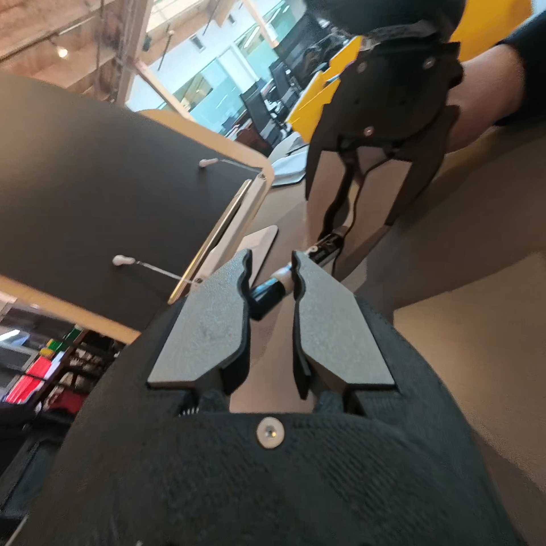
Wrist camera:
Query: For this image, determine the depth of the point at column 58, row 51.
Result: 357cm
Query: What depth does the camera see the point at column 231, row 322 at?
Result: 8cm
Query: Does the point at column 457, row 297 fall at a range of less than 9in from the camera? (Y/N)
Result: Y
